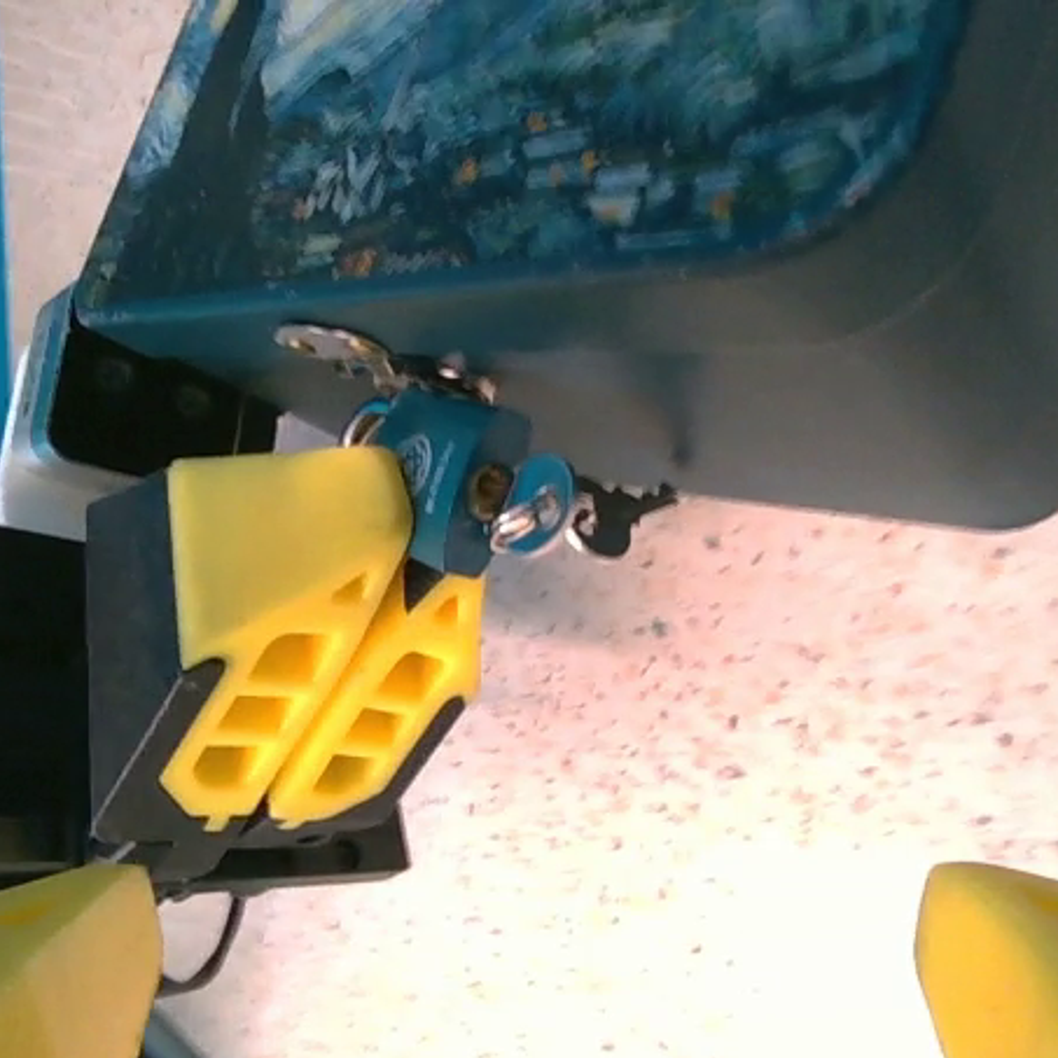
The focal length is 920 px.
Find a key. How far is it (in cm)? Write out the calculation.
Pixel: (608, 512)
Endpoints: (620, 557), (625, 490)
Apparent span = sqrt((625 - 620)^2 + (557 - 490)^2) = 67 px
Real span ≈ 1.0 cm
Depth = focal length * real span / apparent span = 920 * 1.0 / 67 = 13.7 cm
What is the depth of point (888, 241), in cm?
7.3
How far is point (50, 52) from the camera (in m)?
0.50
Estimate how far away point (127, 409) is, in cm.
19.6
